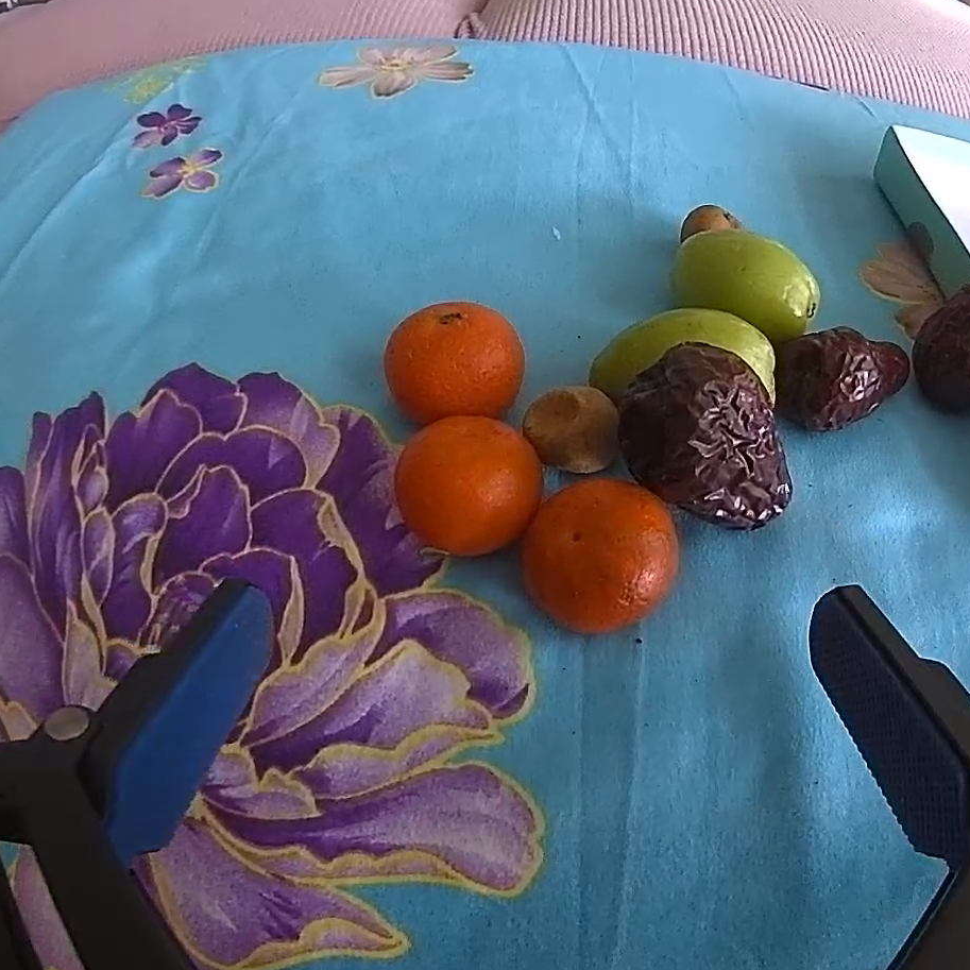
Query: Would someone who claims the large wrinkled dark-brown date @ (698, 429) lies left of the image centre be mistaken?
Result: yes
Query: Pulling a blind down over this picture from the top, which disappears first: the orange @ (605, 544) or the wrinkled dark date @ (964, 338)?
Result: the wrinkled dark date
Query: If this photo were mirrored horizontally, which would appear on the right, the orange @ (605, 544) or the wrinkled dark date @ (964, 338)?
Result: the orange
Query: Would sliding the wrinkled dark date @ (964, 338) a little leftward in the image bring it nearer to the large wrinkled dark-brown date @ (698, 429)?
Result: yes
